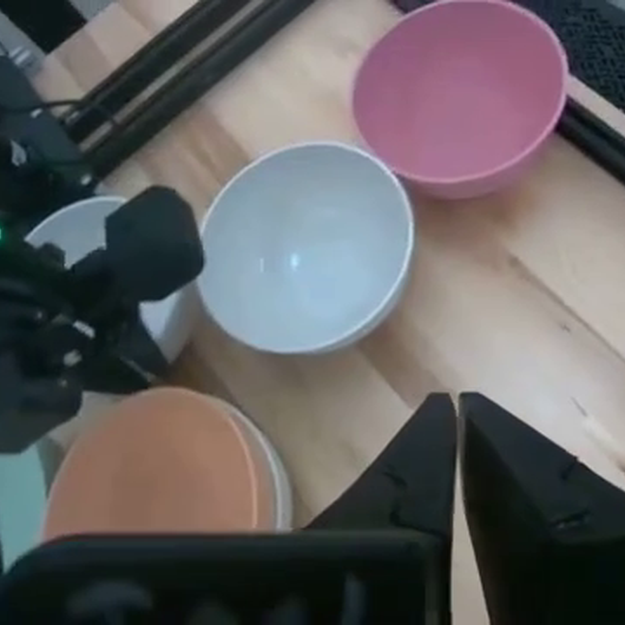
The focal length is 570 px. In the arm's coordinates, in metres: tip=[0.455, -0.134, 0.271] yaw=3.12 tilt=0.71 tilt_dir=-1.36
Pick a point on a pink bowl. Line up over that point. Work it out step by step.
Pink bowl: at (460, 78)
Where the gripper would land: (499, 480)
Offset right in the image ≈ -0.012 m
Offset up in the image ≈ 0.301 m
Image right, in the arm's axes = (cos(yaw), sin(yaw)) = (cos(3.12), sin(3.12)) = (-1.000, 0.022)
Image up, in the arm's axes = (-sin(yaw), cos(yaw)) = (-0.022, -1.000)
Move = offset right × image right + offset up × image up = -0.012 × (-1.000, 0.022) + 0.301 × (-0.022, -1.000) = (0.005, -0.301) m
Target = tip + move = (0.455, -0.134) + (0.005, -0.301) = (0.460, -0.435) m
Length of the move = √(0.005² + (-0.301)²) = 0.301 m
Lined up before moving (within 0.02 m)? 0.301 ≥ 0.02, so no
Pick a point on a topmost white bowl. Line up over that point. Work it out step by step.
Topmost white bowl: at (306, 228)
Where the gripper would land: (499, 480)
Offset right in the image ≈ -0.134 m
Offset up in the image ≈ 0.184 m
Image right, in the arm's axes = (cos(yaw), sin(yaw)) = (cos(3.12), sin(3.12)) = (-1.000, 0.022)
Image up, in the arm's axes = (-sin(yaw), cos(yaw)) = (-0.022, -1.000)
Move = offset right × image right + offset up × image up = -0.134 × (-1.000, 0.022) + 0.184 × (-0.022, -1.000) = (0.130, -0.187) m
Target = tip + move = (0.455, -0.134) + (0.130, -0.187) = (0.585, -0.321) m
Length of the move = √(0.130² + (-0.187)²) = 0.228 m
Lined up before moving (within 0.02 m)? 0.228 ≥ 0.02, so no
